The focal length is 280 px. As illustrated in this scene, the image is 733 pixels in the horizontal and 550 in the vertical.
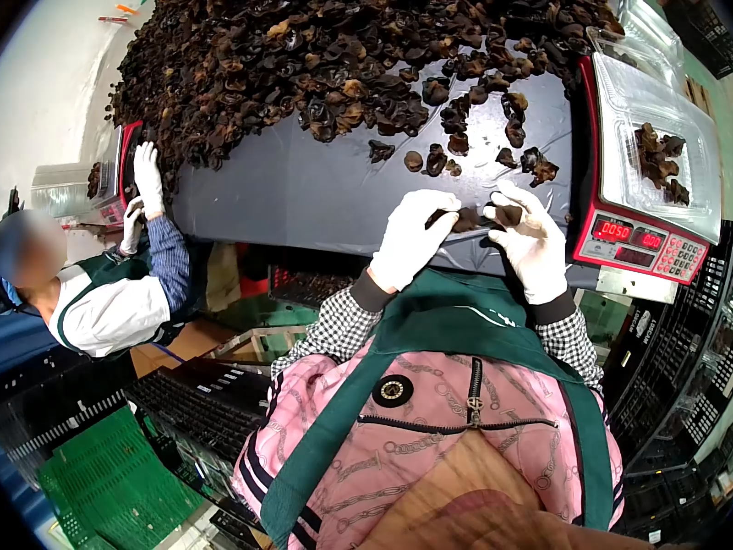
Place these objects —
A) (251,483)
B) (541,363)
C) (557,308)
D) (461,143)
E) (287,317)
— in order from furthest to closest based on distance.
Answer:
1. (287,317)
2. (461,143)
3. (557,308)
4. (541,363)
5. (251,483)

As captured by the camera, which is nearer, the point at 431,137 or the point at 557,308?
the point at 557,308

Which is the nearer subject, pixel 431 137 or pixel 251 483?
pixel 251 483

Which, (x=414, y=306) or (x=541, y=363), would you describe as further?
(x=414, y=306)

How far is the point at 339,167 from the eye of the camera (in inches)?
17.19

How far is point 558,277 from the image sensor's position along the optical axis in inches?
11.77

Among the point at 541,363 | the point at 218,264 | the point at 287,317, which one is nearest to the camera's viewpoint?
the point at 541,363

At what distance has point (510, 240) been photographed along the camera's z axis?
349 mm

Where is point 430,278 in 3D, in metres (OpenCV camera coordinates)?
(0.100, 0.006, 0.438)

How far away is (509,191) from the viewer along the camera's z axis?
0.33m

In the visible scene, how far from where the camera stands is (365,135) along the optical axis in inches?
16.26

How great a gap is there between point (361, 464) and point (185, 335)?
230.4cm

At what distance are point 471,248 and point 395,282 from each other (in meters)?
0.14

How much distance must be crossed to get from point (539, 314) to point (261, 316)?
152.4 cm

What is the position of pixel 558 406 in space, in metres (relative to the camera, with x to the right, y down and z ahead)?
(0.173, 0.121, 0.191)

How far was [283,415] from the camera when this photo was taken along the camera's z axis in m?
0.21

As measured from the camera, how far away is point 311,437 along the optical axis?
19.2cm

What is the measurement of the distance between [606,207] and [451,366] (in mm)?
289

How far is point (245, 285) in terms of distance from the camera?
3.569ft

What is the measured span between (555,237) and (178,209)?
779 mm

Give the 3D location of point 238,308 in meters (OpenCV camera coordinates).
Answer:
(-0.785, 0.208, 1.591)

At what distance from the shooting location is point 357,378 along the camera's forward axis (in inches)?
9.34

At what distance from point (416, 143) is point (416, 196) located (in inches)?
3.86
